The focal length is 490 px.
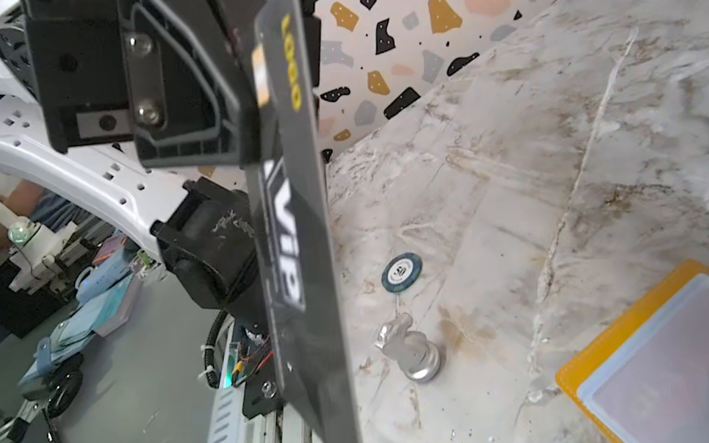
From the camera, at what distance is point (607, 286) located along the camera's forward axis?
32.0 cm

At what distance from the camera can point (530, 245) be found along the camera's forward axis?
37.7cm

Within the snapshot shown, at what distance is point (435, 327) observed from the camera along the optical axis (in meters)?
0.381

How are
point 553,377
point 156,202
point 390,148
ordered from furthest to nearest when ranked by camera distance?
point 390,148 → point 156,202 → point 553,377

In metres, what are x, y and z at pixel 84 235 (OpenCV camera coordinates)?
(-0.657, 0.030, 1.190)

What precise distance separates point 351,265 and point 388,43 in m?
0.336

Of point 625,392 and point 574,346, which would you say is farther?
point 574,346

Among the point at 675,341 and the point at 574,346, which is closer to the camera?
the point at 675,341

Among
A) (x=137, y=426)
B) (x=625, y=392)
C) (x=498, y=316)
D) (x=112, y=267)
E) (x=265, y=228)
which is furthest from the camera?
(x=112, y=267)

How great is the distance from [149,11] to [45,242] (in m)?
1.314

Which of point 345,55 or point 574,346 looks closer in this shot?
point 574,346

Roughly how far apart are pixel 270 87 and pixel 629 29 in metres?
0.492

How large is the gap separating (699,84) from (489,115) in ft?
0.616

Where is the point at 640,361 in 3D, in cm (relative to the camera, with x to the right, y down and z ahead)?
(15.0, 6.9, 26.8)

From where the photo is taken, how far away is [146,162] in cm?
16.5

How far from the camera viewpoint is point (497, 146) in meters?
0.480

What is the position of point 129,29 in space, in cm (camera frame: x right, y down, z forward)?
(-6.9, -5.6, 14.9)

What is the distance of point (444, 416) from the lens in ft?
1.077

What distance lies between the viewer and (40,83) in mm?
164

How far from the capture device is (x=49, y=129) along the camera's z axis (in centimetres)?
17.0

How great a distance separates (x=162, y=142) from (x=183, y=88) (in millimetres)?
19

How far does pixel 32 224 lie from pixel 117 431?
892 millimetres

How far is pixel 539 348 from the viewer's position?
0.319m
